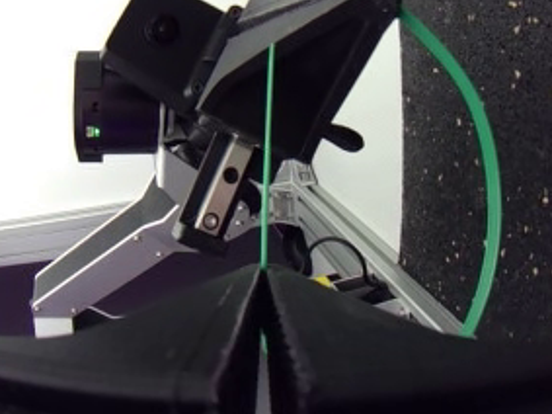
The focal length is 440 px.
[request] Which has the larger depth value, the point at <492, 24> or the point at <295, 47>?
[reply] The point at <492, 24>.
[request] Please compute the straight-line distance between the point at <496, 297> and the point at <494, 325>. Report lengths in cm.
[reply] 2.8 centimetres.
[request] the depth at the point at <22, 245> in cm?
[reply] 73.1 centimetres.
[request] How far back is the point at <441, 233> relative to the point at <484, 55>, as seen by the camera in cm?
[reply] 11.6 centimetres.
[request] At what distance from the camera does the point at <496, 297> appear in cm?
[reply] 34.4 centimetres.
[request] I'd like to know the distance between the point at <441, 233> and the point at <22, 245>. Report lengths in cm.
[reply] 70.9 centimetres.
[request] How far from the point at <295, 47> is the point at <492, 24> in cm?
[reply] 23.5 centimetres.
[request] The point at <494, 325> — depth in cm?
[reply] 35.1 centimetres.
